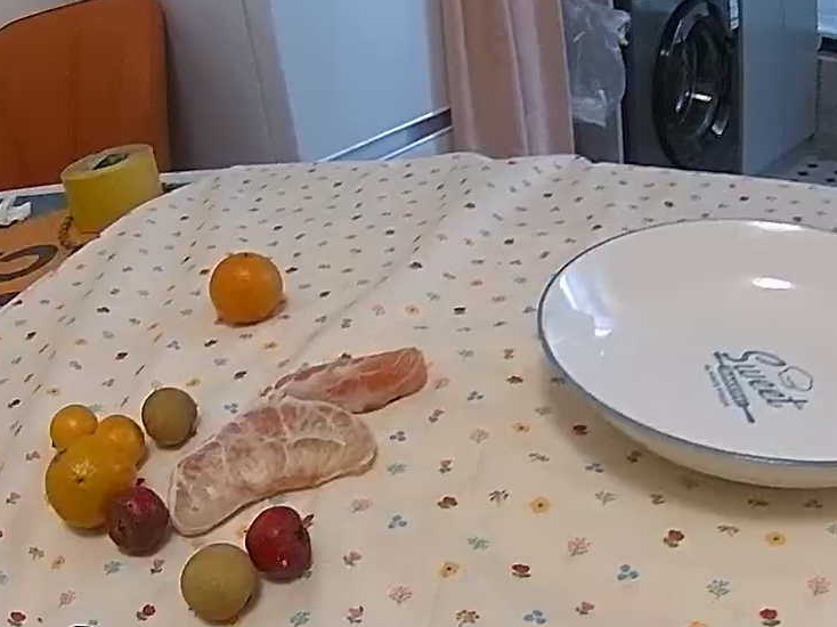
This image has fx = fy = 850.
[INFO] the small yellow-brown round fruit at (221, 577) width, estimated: 26 mm
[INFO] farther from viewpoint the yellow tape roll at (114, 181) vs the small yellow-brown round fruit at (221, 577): The yellow tape roll
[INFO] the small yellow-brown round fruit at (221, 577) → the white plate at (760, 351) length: 263 mm
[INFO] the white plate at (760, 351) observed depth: 372 mm
